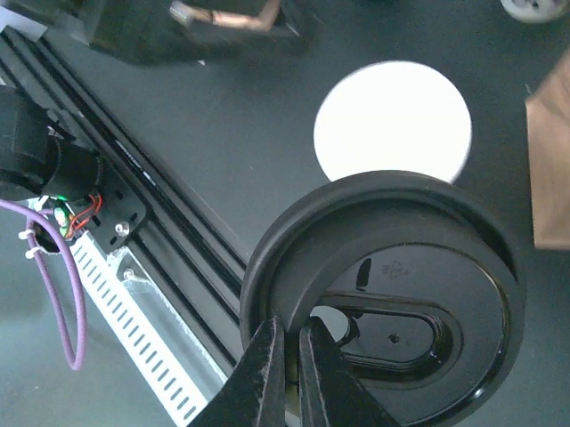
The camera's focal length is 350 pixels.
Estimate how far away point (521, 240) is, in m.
0.270
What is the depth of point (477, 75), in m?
0.299
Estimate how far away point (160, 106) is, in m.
0.401
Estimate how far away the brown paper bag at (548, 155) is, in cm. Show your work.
Physical size ≈ 12.3 cm
Edge pixels: (548, 76), (548, 247)
Size in the image = 247 − 76 = 171 px
Depth = focal length × physical size / size in the image = 350 × 12.3 / 171 = 25.2 cm
